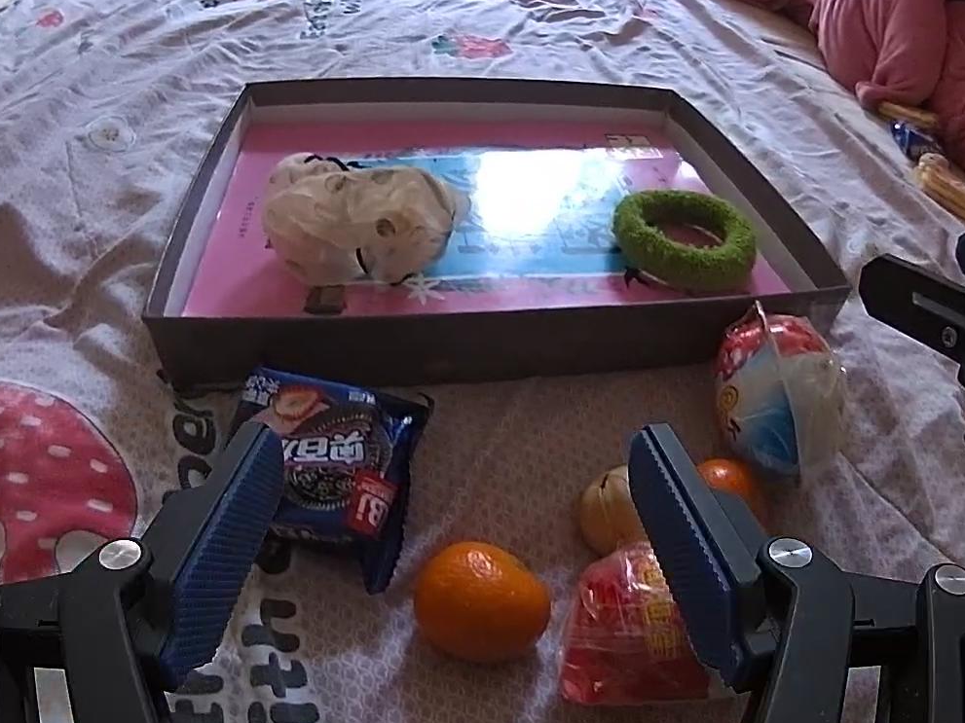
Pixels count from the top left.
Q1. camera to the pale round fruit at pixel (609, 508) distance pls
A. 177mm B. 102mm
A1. A

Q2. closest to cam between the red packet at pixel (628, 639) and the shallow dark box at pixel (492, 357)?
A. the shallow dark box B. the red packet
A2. B

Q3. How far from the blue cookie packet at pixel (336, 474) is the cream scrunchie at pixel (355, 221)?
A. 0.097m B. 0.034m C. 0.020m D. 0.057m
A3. A

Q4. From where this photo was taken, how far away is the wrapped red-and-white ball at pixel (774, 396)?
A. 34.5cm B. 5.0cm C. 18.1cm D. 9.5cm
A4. C

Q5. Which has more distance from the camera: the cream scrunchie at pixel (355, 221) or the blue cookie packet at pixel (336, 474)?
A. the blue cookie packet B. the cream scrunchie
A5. B

